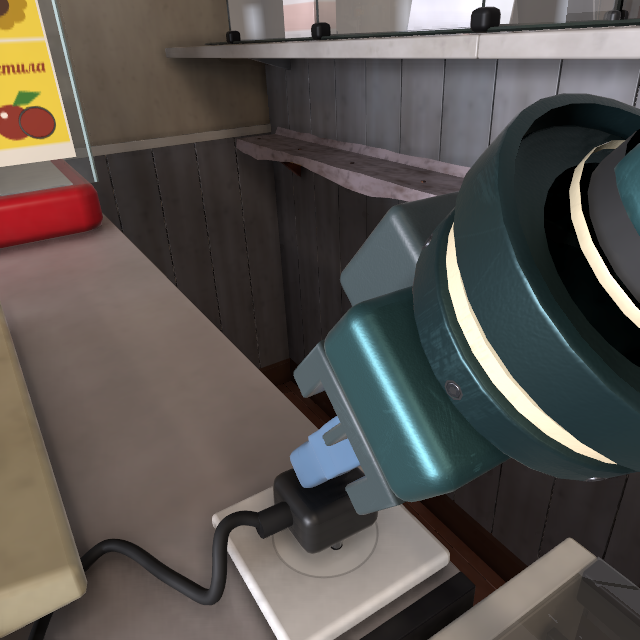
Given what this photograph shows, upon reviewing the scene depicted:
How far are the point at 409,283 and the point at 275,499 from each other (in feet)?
0.514

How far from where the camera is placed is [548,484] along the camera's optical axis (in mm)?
1081

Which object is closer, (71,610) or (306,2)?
(71,610)

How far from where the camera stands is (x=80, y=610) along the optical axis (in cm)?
23.8

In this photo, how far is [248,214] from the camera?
5.660 feet

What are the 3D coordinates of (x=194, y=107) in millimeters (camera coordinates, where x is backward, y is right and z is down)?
(-1518, -356, -602)

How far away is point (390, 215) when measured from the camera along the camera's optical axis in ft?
0.408

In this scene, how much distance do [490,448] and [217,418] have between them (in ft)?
0.910

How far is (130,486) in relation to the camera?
30.3cm

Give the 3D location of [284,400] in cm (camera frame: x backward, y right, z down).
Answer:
(-36.9, -2.4, 5.5)

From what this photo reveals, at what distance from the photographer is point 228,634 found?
225 mm

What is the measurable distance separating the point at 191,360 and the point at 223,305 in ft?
4.595

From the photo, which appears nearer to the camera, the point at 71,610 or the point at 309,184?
the point at 71,610

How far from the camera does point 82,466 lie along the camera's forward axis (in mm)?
320

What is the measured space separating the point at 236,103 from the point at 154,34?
28.0 cm

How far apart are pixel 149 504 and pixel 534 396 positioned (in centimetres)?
26.1

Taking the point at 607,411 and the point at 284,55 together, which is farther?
the point at 284,55

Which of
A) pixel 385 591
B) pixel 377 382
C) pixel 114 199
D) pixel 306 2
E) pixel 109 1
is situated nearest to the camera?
pixel 377 382

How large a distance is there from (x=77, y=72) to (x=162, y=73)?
0.214 m

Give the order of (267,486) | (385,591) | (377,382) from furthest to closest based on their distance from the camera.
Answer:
(267,486) → (385,591) → (377,382)

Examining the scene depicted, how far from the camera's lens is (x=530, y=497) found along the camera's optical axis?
113.6 cm

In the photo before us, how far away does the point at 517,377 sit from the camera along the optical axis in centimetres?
8.0

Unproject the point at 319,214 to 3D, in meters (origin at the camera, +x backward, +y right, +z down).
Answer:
(-1.552, -0.001, -0.306)
